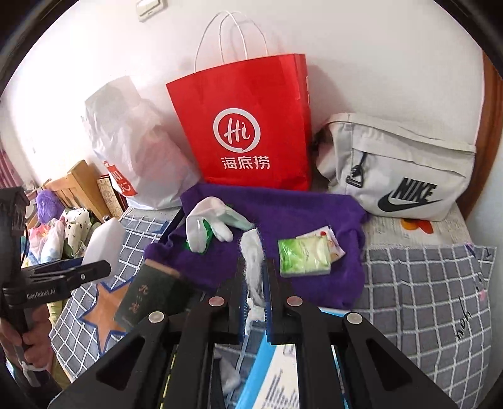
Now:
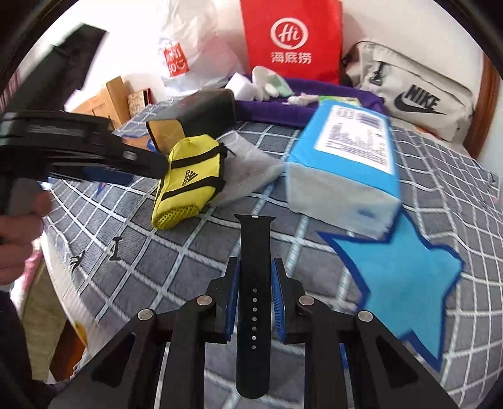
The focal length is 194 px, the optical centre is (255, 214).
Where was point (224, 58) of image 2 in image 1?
[170, 169]
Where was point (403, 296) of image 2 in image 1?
out of view
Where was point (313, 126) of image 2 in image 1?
[253, 380]
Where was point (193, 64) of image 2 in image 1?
[138, 187]
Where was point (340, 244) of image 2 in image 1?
out of view
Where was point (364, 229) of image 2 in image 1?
out of view
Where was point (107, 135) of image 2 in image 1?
moved
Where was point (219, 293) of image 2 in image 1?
on the gripper
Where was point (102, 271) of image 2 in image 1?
out of view
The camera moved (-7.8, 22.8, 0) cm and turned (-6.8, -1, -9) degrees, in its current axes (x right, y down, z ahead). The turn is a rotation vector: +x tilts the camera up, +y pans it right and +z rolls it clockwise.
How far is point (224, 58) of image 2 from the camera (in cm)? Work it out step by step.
In image 1: (170, 169)
Lens distortion: too large to triangulate
Estimated depth ≈ 36.7 cm
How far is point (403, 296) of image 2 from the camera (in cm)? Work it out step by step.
In image 1: out of view, so can't triangulate
Estimated depth ≈ 10.7 cm
